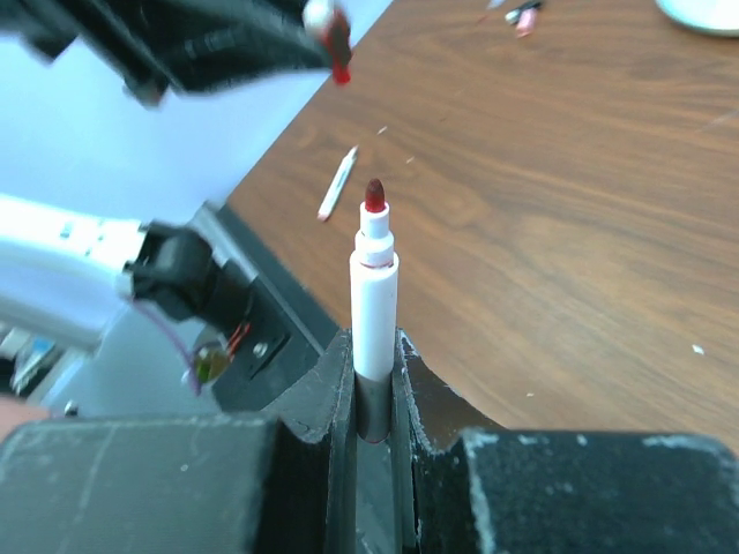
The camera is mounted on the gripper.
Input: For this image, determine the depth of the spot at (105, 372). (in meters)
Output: That's 0.699 meters.
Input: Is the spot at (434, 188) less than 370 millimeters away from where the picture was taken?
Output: Nope
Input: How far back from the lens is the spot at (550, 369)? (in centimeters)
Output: Its depth is about 33.6 centimeters.
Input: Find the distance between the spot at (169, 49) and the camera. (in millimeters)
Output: The depth is 202 millimeters.
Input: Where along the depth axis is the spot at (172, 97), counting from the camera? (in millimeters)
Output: I'd say 662 millimeters.
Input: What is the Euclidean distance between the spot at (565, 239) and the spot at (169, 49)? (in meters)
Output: Somewhere around 0.312 meters.
